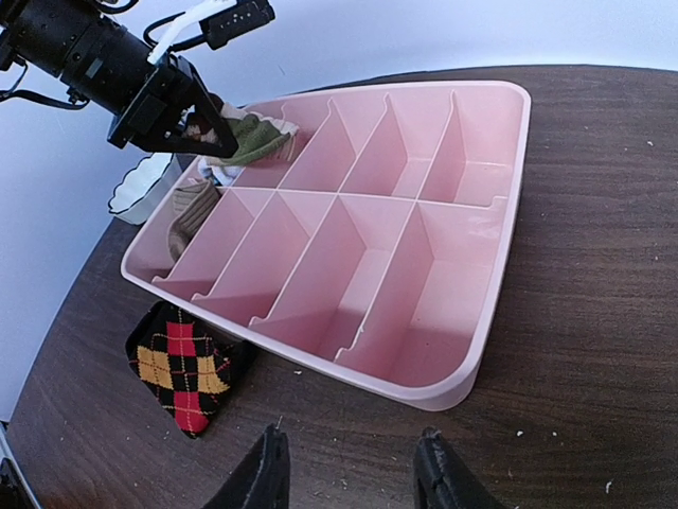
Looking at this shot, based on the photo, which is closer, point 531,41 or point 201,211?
point 201,211

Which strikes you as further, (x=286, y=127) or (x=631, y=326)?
(x=286, y=127)

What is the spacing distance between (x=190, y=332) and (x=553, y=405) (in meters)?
0.30

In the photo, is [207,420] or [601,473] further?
[207,420]

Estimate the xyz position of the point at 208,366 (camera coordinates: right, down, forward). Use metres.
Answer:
(-0.110, 0.092, 0.267)

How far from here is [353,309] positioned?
0.27m

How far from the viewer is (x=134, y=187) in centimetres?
53.0

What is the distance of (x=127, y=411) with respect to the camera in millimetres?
291

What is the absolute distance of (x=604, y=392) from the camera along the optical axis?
0.17 metres

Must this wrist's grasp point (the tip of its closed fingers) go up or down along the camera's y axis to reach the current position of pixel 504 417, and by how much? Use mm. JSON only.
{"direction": "down", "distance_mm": 45}

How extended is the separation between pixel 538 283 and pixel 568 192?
9.3 cm

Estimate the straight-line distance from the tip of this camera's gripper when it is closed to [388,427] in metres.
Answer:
0.13

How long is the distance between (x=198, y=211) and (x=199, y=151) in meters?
0.06

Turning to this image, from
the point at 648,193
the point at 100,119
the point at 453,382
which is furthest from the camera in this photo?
the point at 100,119

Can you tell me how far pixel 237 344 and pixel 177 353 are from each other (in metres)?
0.07

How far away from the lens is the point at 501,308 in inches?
8.97

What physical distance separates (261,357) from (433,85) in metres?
0.26

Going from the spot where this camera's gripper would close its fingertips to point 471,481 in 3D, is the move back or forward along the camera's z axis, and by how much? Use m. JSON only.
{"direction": "back", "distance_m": 0.031}

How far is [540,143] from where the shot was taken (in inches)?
11.77

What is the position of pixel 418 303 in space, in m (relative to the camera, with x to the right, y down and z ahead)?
(0.054, 0.037, 0.251)

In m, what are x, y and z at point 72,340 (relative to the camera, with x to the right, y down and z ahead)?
(-0.385, 0.126, 0.399)

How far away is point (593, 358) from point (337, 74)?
51.5cm

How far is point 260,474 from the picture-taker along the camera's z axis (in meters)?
0.07

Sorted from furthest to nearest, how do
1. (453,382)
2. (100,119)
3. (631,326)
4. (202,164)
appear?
(100,119) > (202,164) > (631,326) > (453,382)

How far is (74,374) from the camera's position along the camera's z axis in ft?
1.17

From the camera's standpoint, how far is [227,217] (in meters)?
0.31

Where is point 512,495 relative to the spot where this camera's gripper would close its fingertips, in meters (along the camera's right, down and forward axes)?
(0.094, 0.084, 0.064)
